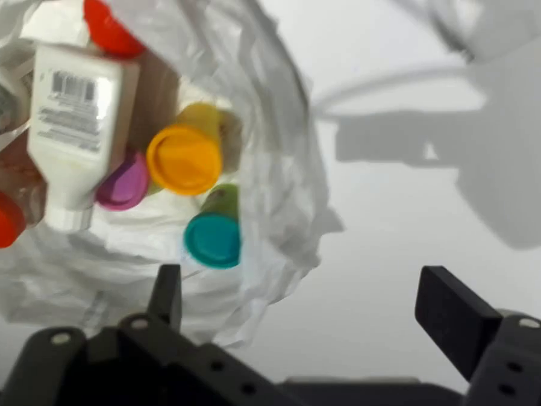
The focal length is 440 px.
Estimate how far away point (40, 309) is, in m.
0.37
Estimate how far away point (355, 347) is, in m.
0.48
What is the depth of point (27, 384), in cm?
9.2
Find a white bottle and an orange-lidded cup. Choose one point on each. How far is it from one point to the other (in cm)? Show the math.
White bottle: pixel (85, 83), depth ≈ 26.8 cm
Orange-lidded cup: pixel (184, 160), depth ≈ 29.6 cm
Gap in the image plane ≈ 7.2 cm
Depth gap = 29.6 - 26.8 = 2.8 cm
Total distance = √(gap in the image plane² + depth gap²) = √(7.2² + 2.8²) = 7.7 cm
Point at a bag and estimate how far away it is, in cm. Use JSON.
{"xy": [59, 281], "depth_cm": 38.2}
